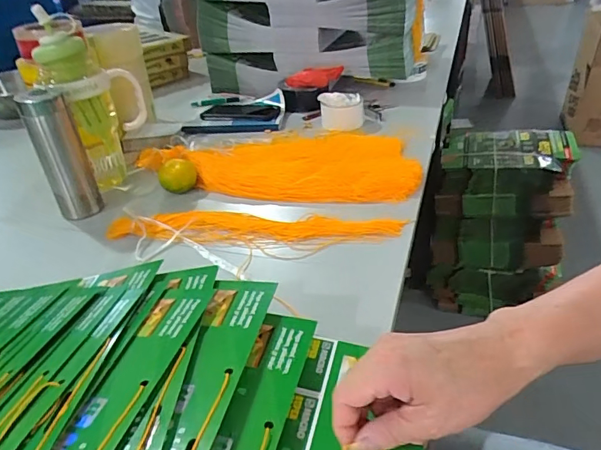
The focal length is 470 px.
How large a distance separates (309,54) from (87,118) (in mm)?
516

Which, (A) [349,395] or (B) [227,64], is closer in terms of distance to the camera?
(A) [349,395]

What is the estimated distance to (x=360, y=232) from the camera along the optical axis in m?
0.611

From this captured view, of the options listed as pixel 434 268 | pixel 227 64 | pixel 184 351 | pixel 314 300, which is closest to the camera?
pixel 184 351

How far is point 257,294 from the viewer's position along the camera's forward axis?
1.405ft

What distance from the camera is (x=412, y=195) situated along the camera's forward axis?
2.221 ft

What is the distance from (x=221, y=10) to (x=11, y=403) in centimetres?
95.6

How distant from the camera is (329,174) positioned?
718 millimetres

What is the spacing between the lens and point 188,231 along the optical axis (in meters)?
0.646

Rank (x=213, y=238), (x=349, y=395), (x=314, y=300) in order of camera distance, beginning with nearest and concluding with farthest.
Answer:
(x=349, y=395) < (x=314, y=300) < (x=213, y=238)

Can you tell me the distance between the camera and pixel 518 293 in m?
1.376

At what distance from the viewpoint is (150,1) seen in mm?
2057

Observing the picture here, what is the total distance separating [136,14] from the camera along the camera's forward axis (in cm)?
214.9

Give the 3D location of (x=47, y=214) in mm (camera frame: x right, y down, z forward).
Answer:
(-386, -16, 712)

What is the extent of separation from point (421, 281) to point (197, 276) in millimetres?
1095

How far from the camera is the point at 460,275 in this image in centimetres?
140.9

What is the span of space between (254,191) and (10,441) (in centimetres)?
46.1

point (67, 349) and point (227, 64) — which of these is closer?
point (67, 349)

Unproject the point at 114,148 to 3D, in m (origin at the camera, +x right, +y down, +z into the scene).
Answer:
(-0.307, -0.126, 0.771)

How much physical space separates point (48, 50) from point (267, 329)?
21.39 inches

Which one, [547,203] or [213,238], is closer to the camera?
[213,238]

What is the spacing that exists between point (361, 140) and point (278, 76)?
0.324 meters

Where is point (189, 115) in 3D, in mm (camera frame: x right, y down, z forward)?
(-261, -259, 1101)
